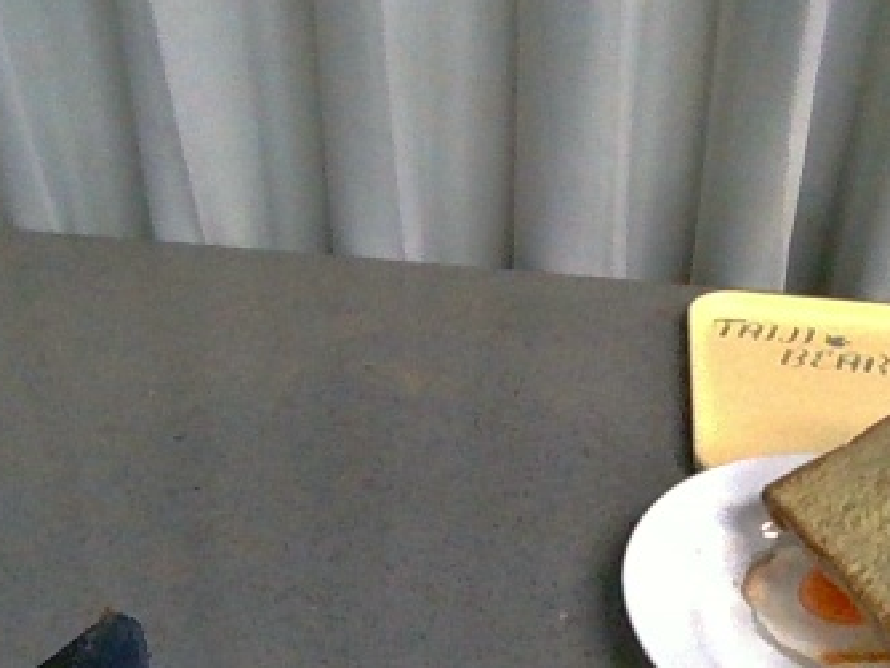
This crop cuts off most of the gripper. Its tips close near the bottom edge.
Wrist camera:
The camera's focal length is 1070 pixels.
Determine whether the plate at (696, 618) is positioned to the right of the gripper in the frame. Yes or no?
yes
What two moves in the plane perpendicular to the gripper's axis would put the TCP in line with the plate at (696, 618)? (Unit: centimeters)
8.3 to the right / 21.3 down
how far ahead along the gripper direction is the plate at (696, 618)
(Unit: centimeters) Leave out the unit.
25.8
